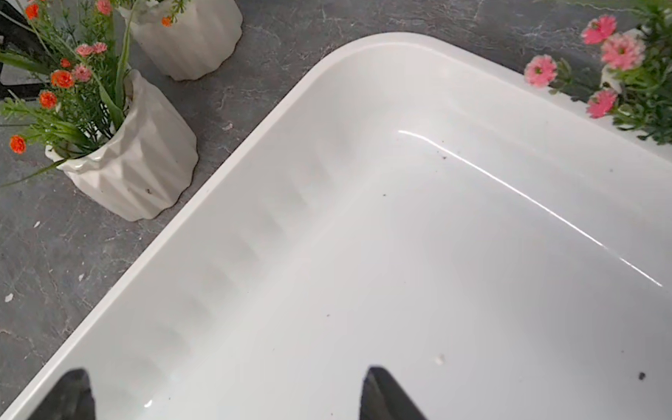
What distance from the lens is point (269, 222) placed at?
30.1cm

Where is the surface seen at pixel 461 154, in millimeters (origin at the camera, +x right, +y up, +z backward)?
(69, 32, -308)

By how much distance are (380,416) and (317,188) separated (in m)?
0.224

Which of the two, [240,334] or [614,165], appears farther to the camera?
[240,334]

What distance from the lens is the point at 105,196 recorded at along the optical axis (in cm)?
32.7

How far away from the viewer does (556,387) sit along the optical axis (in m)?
0.265

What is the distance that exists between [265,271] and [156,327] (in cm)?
7.2

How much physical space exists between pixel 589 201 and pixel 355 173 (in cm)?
11.9

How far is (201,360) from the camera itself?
1.012 feet

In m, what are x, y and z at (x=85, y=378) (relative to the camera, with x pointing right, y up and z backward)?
(-0.047, -0.029, -0.090)

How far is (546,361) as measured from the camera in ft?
0.885

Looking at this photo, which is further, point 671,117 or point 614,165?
point 614,165

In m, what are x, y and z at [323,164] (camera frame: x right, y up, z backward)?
(-0.010, 0.027, -0.305)

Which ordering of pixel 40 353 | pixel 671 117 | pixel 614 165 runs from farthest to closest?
pixel 40 353 > pixel 614 165 > pixel 671 117

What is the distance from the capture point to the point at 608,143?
0.228 m

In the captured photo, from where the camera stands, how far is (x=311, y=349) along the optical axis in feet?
0.973

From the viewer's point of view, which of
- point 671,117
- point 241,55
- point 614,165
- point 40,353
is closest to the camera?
point 671,117

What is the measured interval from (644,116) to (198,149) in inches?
11.15

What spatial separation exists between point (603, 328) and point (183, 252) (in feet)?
0.671

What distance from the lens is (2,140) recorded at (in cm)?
45.5

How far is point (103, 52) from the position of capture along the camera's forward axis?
0.914ft

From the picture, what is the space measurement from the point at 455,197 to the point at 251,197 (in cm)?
11.7

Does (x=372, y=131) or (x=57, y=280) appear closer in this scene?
(x=372, y=131)
